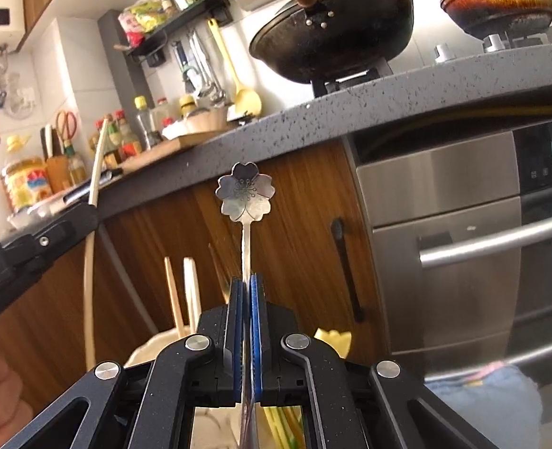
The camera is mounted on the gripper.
Order the spot at (x=114, y=56) and the spot at (x=372, y=214) by distance to the camera: which is closest?
the spot at (x=372, y=214)
Depth check: which is nearer the camera, the spot at (x=318, y=168) or the spot at (x=151, y=28)?
the spot at (x=318, y=168)
Assess if the spot at (x=201, y=183) is at a larger distance from the camera than the spot at (x=434, y=149). Yes or no?
yes
Is the gap between the camera and the spot at (x=393, y=141) smaller than 30 inches? Yes or no?
yes
What's the length of the vector from the spot at (x=151, y=28) to the spot at (x=201, y=183)?
29.9 inches
